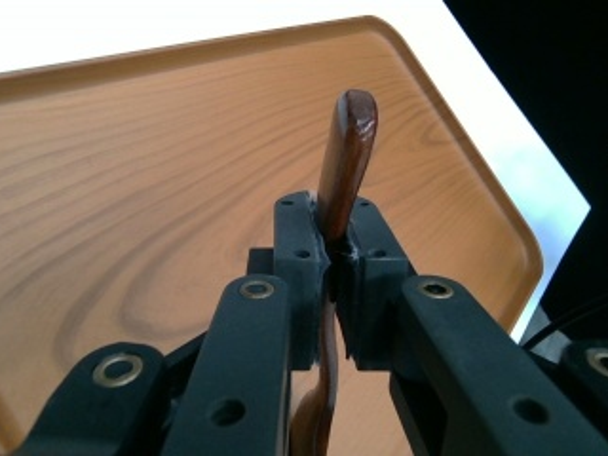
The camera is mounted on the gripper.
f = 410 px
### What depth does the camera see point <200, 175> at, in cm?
~21.5 cm

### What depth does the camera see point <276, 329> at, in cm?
~6.4 cm

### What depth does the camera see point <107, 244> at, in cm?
~17.7 cm

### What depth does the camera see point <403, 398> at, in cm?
~7.5 cm

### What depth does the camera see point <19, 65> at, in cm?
~18.5 cm

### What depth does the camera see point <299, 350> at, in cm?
~8.3 cm

